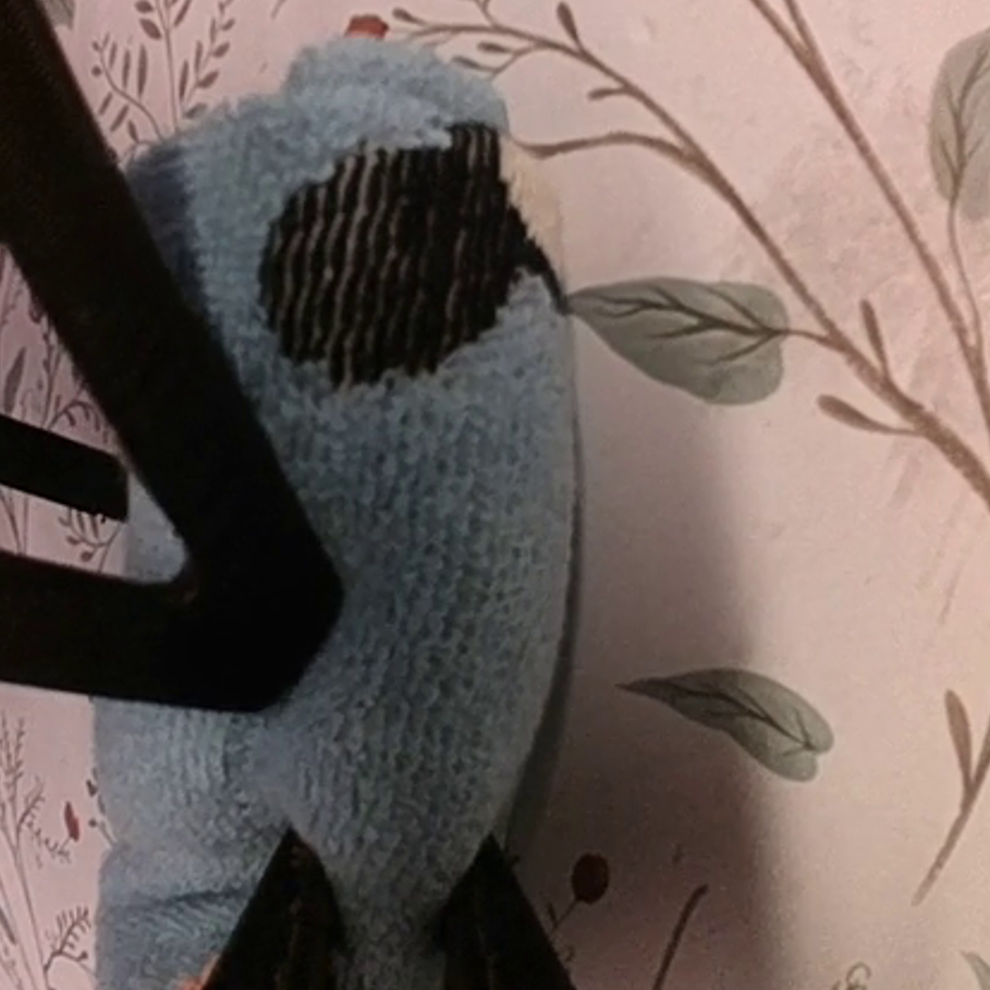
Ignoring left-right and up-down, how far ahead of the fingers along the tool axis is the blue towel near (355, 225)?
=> 1.9 centimetres
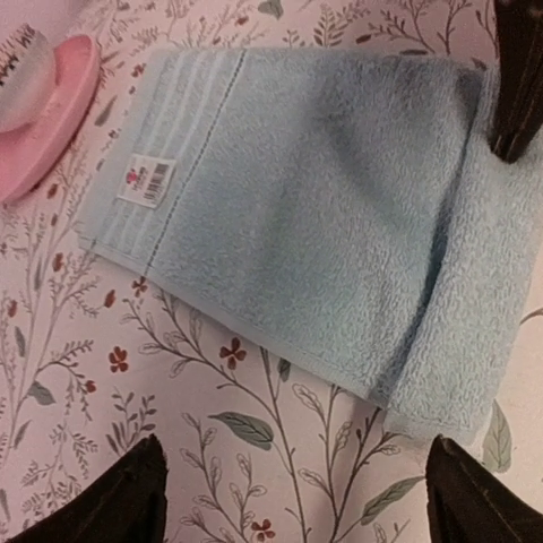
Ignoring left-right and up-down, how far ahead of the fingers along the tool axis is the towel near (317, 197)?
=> 10.7 centimetres
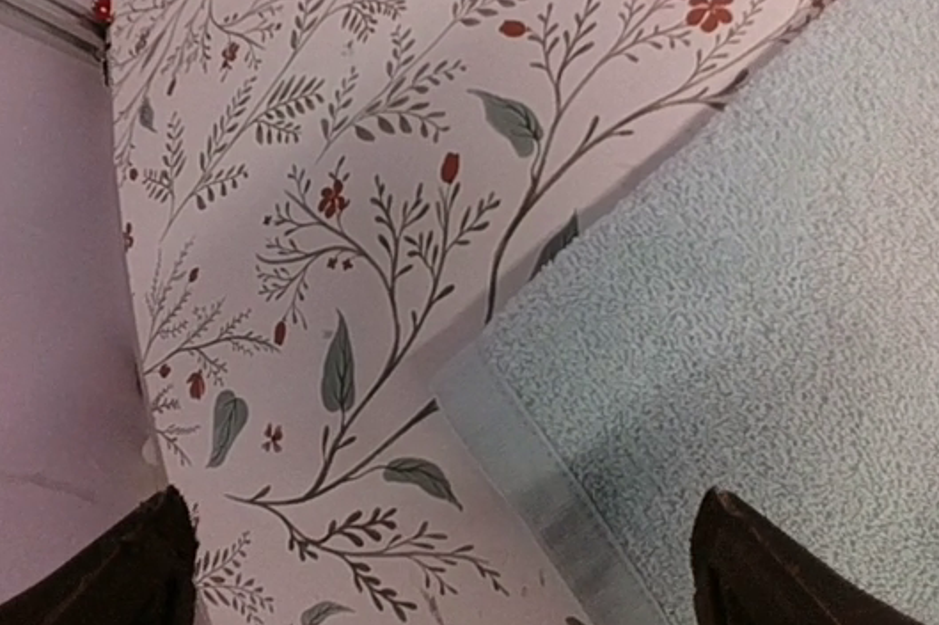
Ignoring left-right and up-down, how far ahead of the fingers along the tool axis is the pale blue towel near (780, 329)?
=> 4.3 centimetres
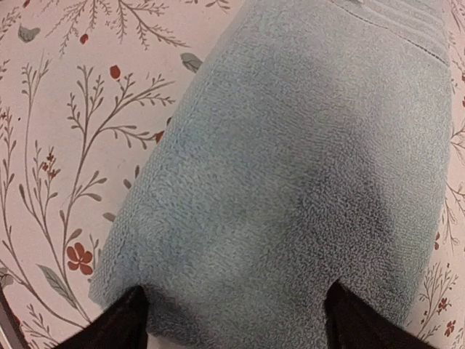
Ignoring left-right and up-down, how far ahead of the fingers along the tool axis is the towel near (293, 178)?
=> 3.9 centimetres
